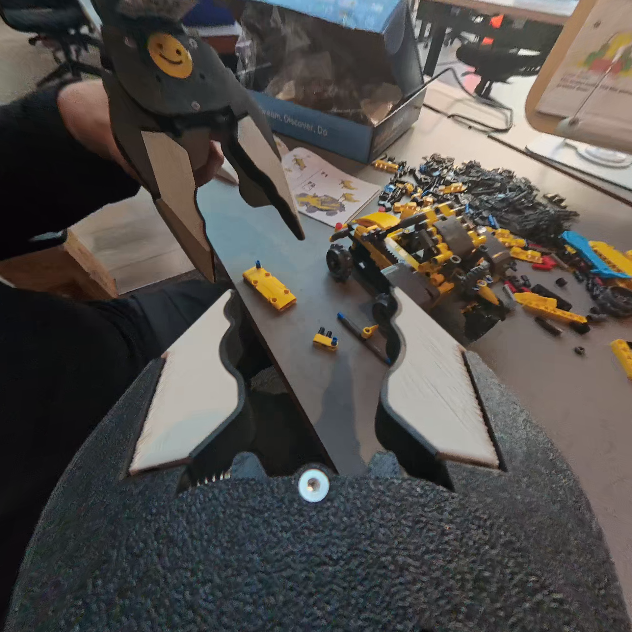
* **extra camera distance the point at column 55, row 282 compared to the point at column 163, row 166:** 70.2cm
* **extra camera distance the point at column 523, row 116 compared to the point at column 269, row 161:** 38.6cm
* **extra camera distance the point at column 169, row 166 compared to the point at column 137, row 438:** 11.0cm
* **the point at column 468, row 156 z-depth:** 48.4cm
* **straight-line distance the point at column 55, row 282 to the point at column 468, row 156:** 121.6cm
* **the point at column 137, row 438 ↔ the point at column 523, row 116 distance:** 88.7cm
